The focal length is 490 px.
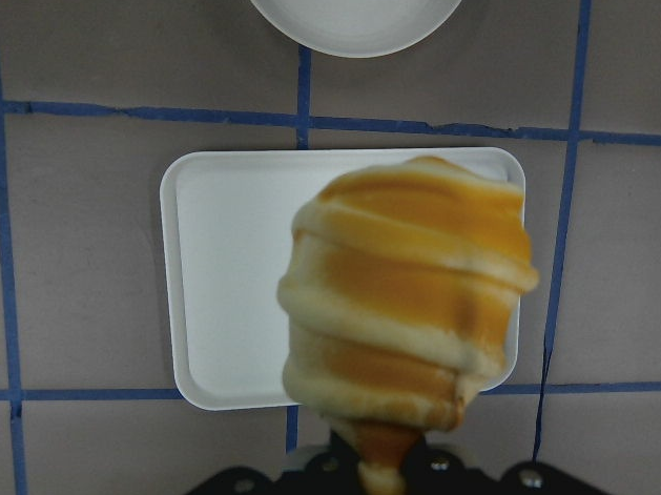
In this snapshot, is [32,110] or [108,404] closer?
[32,110]

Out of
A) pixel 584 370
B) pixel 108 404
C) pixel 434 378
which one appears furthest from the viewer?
pixel 584 370

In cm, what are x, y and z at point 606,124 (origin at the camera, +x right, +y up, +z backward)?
(24.4, 10.9, -42.9)

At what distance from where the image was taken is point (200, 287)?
416 millimetres

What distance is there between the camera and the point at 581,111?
42.5 centimetres

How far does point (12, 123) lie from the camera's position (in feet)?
1.250

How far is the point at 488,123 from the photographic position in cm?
41.8

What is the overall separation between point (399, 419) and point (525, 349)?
1.263 feet

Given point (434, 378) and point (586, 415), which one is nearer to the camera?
point (434, 378)

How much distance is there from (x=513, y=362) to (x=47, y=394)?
0.415 m

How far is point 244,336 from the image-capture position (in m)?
0.427

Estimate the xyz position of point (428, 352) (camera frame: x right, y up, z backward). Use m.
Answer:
(0.023, -0.025, -0.114)

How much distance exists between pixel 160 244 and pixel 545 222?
33.8 cm

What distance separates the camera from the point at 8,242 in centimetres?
39.6

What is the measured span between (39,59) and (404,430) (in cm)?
40.0

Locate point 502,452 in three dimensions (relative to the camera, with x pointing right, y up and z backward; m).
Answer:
(0.168, -0.200, -0.474)

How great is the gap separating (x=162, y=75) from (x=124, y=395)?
27.2cm

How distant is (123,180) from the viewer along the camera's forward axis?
0.397 m

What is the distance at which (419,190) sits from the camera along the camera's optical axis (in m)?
0.123

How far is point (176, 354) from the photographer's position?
16.55 inches

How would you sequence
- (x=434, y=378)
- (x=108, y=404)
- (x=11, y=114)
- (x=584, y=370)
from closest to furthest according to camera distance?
1. (x=434, y=378)
2. (x=11, y=114)
3. (x=108, y=404)
4. (x=584, y=370)

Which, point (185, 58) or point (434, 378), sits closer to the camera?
point (434, 378)
